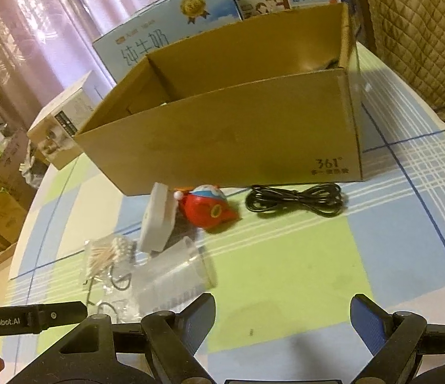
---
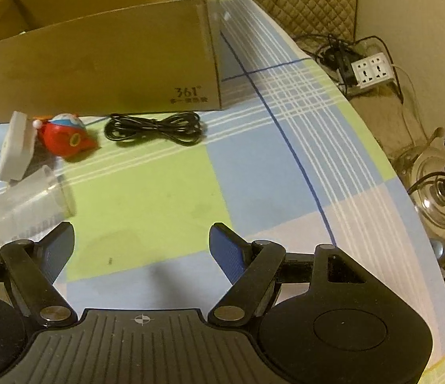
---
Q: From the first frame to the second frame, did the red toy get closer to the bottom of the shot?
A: No
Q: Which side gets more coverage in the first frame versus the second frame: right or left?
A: Left
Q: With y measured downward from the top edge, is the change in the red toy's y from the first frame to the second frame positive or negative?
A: Negative
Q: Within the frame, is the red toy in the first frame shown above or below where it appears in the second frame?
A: Below
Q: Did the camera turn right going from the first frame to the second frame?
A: Yes
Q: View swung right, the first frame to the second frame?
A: Yes
